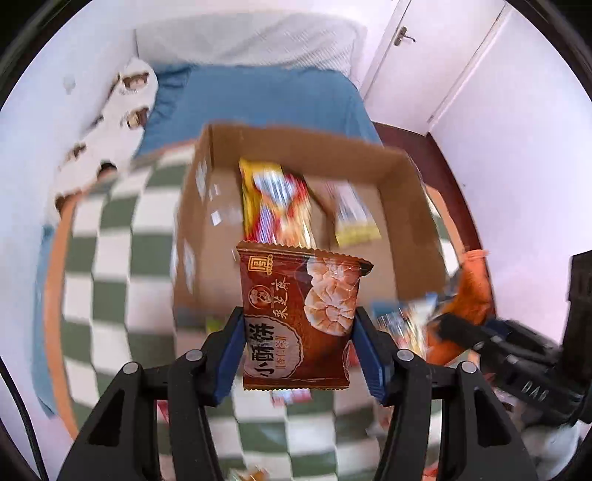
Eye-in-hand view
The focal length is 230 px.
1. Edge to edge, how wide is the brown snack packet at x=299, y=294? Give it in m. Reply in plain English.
A gripper closing on the brown snack packet at x=299, y=294 needs an opening of about 0.052 meters.
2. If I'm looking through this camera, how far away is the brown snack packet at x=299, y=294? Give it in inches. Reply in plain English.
The range from the camera to the brown snack packet at x=299, y=294 is 4.0 inches.
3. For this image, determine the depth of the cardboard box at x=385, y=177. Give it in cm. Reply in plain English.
The range from the camera to the cardboard box at x=385, y=177 is 39.6 centimeters.
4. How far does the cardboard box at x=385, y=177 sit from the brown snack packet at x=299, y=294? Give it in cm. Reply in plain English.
The brown snack packet at x=299, y=294 and the cardboard box at x=385, y=177 sit about 37.2 centimeters from each other.
